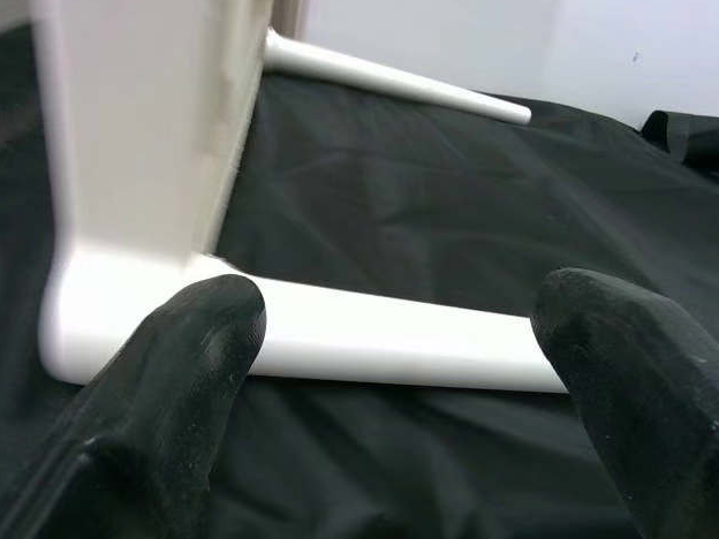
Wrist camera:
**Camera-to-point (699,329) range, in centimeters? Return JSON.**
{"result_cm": 6.8}

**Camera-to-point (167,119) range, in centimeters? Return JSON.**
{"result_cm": 11.5}

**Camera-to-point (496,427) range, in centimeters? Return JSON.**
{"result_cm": 17.2}

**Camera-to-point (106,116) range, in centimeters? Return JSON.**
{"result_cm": 11.0}

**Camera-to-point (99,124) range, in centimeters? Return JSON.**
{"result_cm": 11.1}

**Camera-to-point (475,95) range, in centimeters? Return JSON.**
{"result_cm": 59.8}

